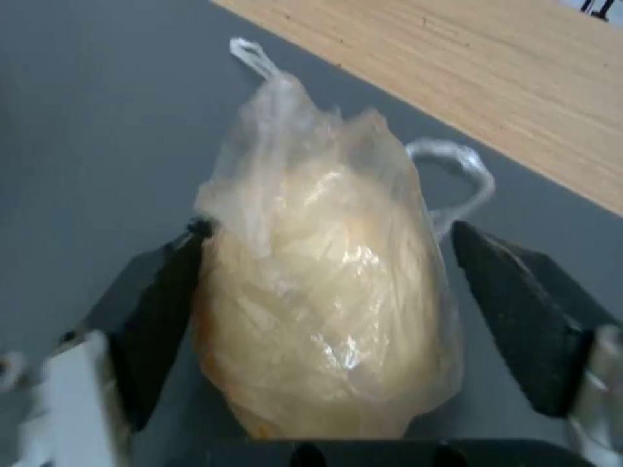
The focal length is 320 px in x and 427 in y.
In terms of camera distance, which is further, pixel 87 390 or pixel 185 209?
pixel 185 209

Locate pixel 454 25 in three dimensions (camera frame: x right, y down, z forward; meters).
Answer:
(0.116, -0.126, 0.257)

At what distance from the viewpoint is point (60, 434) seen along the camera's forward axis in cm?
6.0

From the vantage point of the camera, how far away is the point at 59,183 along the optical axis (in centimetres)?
13.7

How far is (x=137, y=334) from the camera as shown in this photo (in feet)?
0.250

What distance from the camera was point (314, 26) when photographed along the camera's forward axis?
0.747ft

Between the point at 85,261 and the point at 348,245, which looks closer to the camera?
the point at 348,245

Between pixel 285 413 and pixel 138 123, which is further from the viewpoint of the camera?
pixel 138 123

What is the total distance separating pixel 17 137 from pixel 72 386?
0.132m

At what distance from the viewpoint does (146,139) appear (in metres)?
0.155

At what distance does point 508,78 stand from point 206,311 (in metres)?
0.242

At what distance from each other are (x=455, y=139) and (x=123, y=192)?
0.578ft

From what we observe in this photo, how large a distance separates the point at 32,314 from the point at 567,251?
232 millimetres

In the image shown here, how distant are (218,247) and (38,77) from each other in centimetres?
14.7

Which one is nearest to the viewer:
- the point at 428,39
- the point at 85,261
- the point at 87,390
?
the point at 87,390

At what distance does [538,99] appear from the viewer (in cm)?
22.1

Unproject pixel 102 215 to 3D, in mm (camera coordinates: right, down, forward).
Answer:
(-88, -5, 133)

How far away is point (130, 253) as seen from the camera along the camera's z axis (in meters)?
0.127

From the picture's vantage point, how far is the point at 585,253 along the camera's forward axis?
0.521ft

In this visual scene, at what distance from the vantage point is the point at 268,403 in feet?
0.274

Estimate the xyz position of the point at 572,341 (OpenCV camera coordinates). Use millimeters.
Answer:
(60, 19, 73)

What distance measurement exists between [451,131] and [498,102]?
52 mm

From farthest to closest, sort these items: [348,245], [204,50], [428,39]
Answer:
[428,39] > [204,50] > [348,245]
